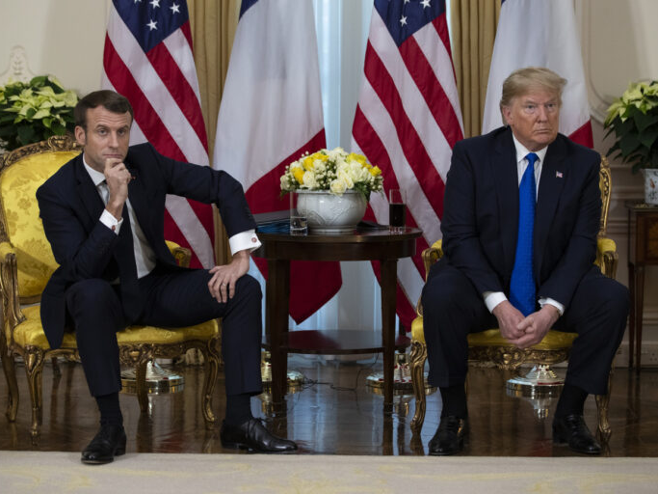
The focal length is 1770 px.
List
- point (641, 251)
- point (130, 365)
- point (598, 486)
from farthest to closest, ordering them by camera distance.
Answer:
point (641, 251) → point (130, 365) → point (598, 486)

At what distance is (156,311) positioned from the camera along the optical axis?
683cm

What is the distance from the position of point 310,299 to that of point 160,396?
1.44 m

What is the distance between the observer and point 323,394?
881cm

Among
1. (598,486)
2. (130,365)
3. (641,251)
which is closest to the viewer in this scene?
(598,486)

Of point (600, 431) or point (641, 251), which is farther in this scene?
point (641, 251)

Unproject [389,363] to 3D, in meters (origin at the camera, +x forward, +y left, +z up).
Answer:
(7.97, -0.27, -0.52)

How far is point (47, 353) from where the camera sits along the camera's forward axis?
22.4 ft

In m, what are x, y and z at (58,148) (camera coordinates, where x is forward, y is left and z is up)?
(8.08, 1.23, 0.45)

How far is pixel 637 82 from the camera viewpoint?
10081 mm

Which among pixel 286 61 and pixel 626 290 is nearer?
pixel 626 290

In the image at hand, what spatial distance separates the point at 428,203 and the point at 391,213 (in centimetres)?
121

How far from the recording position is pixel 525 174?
7.03m

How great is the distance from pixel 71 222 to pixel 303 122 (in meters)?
3.14

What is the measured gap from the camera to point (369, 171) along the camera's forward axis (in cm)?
794

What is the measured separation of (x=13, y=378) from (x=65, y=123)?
229 cm

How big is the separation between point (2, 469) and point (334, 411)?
2304 millimetres

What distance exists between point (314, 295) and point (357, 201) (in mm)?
2050

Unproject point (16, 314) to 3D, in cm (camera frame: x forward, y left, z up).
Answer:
(711, 125, -27)

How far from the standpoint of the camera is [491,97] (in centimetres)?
932

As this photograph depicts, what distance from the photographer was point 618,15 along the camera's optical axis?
10.1 m

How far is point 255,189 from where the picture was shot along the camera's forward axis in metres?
9.59

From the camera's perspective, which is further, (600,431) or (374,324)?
(374,324)
